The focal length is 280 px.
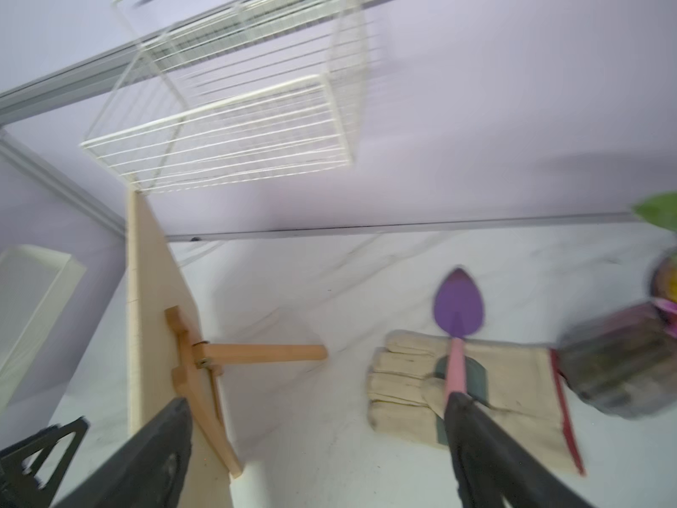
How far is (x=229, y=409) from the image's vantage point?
0.49 metres

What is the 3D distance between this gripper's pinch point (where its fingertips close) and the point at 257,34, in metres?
0.35

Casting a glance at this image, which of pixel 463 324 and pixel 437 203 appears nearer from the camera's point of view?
pixel 463 324

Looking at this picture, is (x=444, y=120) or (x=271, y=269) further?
(x=271, y=269)

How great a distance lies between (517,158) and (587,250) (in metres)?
0.18

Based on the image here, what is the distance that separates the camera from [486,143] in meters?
0.43

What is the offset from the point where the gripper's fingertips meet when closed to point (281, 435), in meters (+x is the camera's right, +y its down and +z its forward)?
(-0.085, 0.220, 0.355)

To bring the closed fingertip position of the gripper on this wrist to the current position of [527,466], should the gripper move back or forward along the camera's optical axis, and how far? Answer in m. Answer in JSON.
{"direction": "back", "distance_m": 0.028}

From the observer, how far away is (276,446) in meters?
0.45

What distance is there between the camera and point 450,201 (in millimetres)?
527

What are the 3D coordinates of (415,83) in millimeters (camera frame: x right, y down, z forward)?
(96, -202, 368)

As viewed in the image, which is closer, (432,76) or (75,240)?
(432,76)

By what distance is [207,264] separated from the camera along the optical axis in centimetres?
67.3

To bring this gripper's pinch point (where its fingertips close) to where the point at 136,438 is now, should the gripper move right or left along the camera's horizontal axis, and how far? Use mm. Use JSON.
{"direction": "left", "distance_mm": 46}

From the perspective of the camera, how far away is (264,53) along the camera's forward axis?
0.34 meters

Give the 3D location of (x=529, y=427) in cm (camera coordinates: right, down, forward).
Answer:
(23.5, 20.0, 37.7)

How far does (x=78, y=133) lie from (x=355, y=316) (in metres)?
0.61

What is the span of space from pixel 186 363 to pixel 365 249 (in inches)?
14.94

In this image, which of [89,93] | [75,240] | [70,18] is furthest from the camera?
[75,240]

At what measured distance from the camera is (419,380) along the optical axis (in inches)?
16.96

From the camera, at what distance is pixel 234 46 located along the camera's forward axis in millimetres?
313

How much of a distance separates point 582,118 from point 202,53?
1.567 ft

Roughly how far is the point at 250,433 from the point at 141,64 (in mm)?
529

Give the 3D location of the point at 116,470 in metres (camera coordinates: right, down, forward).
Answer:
(-0.051, 0.046, 0.062)

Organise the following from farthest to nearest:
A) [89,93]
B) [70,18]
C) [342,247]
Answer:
[342,247]
[89,93]
[70,18]

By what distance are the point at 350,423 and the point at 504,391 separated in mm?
217

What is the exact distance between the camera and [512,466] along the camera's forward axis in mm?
69
